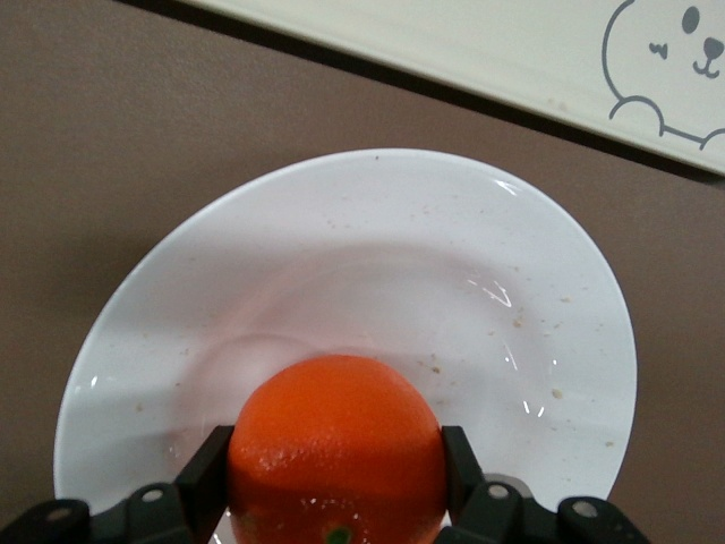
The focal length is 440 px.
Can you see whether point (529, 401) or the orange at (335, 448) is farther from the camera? Point (529, 401)
